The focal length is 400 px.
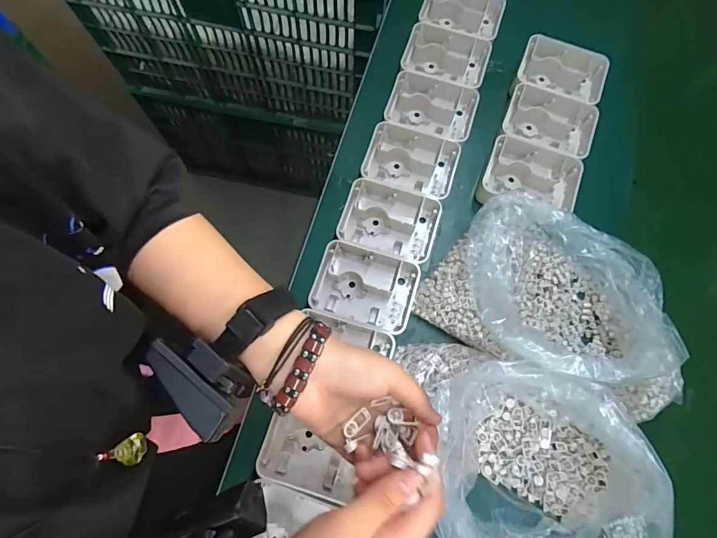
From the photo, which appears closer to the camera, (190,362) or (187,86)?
(190,362)

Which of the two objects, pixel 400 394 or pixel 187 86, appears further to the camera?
pixel 187 86

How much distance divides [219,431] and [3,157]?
182mm

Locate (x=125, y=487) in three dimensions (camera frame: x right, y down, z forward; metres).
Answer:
(-0.147, 0.138, 0.251)

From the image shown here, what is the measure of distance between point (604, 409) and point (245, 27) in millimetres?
854

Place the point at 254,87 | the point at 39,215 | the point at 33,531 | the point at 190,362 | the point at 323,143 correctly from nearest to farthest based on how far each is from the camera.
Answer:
1. the point at 33,531
2. the point at 39,215
3. the point at 190,362
4. the point at 254,87
5. the point at 323,143

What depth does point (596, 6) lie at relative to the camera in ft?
2.57

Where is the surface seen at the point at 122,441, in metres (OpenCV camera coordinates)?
(-0.149, 0.109, 0.251)

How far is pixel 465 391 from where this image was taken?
438mm

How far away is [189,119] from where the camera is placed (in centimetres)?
109.3

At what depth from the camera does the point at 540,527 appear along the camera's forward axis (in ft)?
1.38

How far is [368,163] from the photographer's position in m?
0.58

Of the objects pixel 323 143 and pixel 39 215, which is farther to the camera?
pixel 323 143

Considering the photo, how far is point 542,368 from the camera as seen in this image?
427mm

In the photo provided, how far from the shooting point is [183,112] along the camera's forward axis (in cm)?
105.8

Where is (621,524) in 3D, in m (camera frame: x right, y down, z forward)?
(0.237, 0.231, 0.358)

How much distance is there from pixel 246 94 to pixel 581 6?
2.444 feet

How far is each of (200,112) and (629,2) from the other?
0.99 meters

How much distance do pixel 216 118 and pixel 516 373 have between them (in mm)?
974

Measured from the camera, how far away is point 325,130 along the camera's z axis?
0.99 metres

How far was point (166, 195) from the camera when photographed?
0.30 meters

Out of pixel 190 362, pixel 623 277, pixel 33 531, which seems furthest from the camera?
pixel 623 277

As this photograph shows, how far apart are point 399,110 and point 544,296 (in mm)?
349
